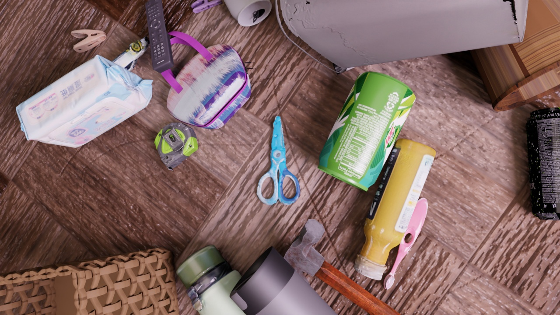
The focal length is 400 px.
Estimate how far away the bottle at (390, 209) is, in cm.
53.6
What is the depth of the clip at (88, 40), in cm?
69.0
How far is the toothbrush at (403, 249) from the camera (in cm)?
54.6
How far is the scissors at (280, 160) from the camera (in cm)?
60.1
